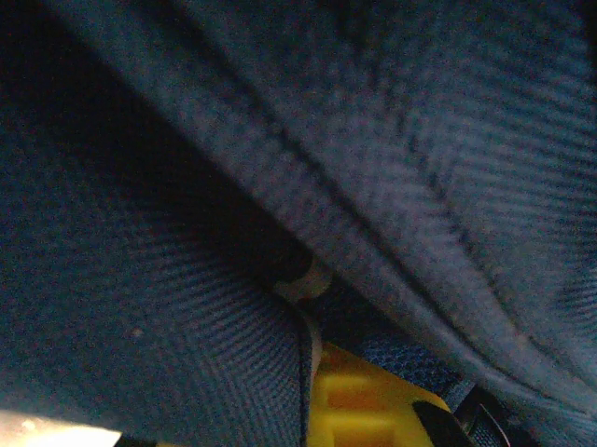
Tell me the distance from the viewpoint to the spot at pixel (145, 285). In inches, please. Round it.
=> About 2 inches
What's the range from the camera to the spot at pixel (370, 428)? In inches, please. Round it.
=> About 2 inches
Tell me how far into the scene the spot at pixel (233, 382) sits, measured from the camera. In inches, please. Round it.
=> About 2 inches
